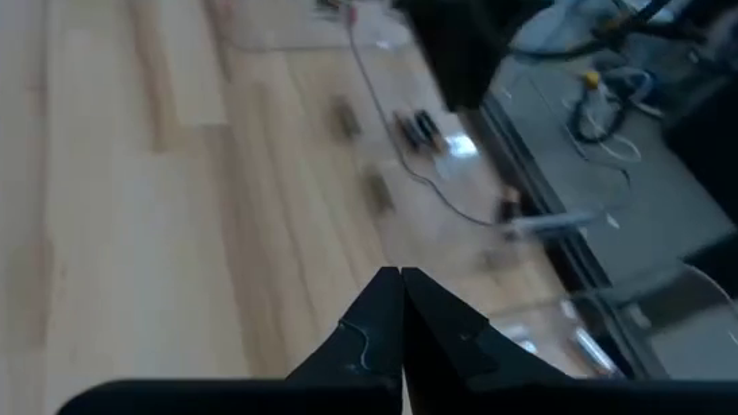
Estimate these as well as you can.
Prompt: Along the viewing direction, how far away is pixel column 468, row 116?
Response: about 47.3 cm

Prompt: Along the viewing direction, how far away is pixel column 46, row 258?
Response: about 27.1 cm

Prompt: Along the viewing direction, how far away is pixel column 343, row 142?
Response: about 40.2 cm

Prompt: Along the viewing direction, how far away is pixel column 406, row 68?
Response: about 49.1 cm

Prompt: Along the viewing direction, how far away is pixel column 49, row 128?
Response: about 32.0 cm

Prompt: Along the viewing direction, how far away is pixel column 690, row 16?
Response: about 259.0 cm

